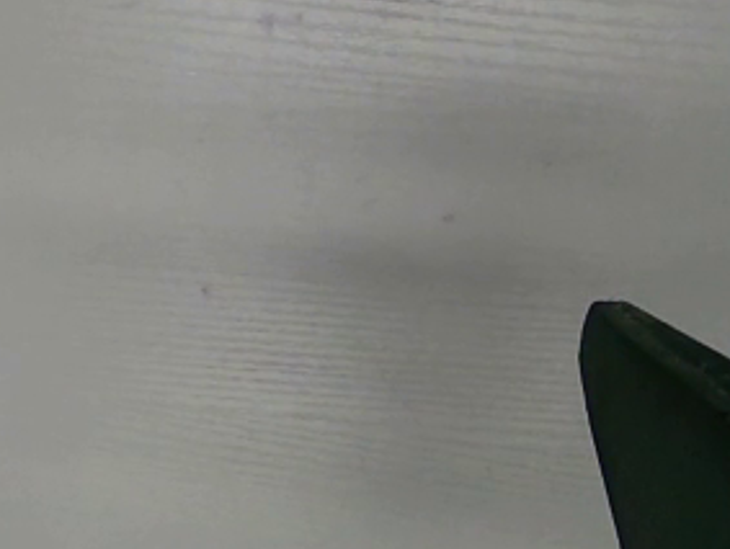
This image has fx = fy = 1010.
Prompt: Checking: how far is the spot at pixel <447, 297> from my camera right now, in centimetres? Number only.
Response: 29

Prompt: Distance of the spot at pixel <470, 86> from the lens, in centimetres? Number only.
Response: 28

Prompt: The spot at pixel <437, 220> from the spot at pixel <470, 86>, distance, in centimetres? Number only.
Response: 4

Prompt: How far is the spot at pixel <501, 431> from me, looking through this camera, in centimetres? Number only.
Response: 30

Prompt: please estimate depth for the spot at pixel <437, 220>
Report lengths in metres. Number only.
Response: 0.29

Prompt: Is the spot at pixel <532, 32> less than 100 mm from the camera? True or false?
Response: False

